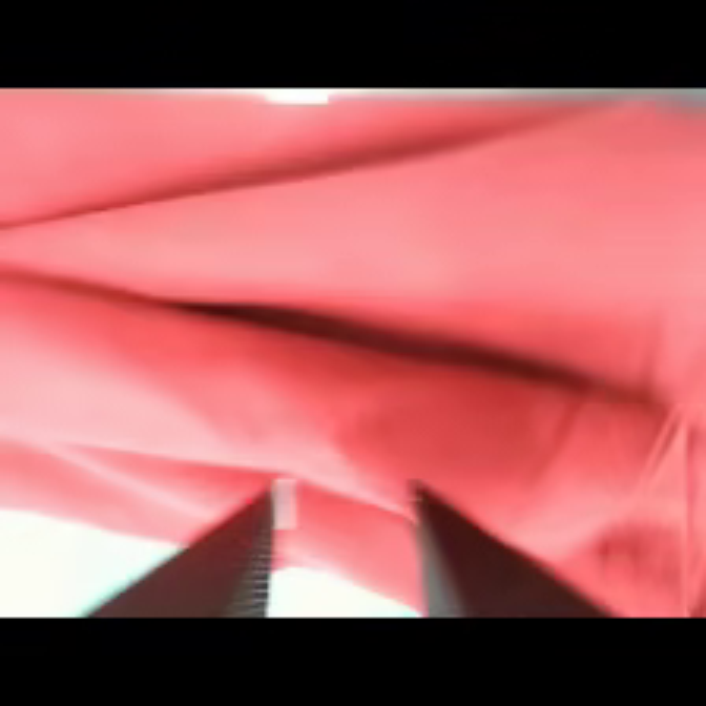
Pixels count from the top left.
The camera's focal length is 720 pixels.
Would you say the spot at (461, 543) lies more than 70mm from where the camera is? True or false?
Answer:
True.
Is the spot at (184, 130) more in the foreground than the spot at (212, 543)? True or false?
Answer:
False.
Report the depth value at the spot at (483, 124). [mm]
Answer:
149
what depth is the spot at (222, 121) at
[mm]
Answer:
161
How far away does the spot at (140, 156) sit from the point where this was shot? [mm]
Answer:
173
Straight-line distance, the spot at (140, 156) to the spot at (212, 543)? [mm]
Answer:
97
